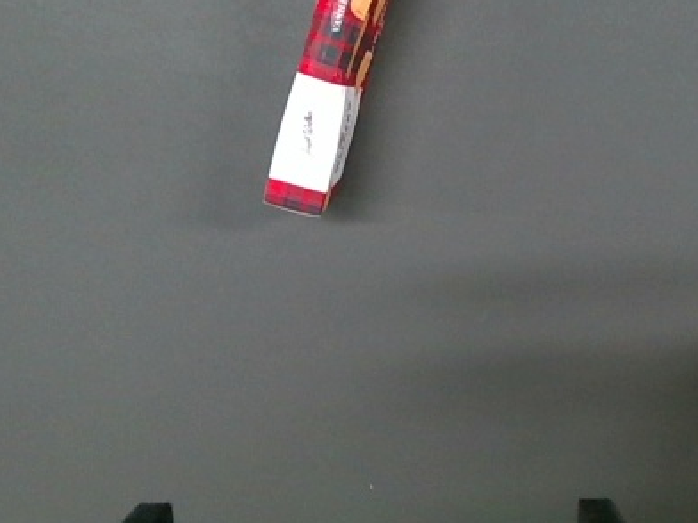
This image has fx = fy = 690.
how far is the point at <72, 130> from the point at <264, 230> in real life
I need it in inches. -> approx. 6.7 inches
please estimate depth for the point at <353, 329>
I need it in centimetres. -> approx. 60.8 centimetres
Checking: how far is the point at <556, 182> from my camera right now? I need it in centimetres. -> approx. 56.4 centimetres
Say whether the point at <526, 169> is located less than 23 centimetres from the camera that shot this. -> nope
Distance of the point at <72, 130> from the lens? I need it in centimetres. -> approx. 58.0 centimetres
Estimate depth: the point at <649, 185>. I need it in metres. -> approx. 0.559 metres
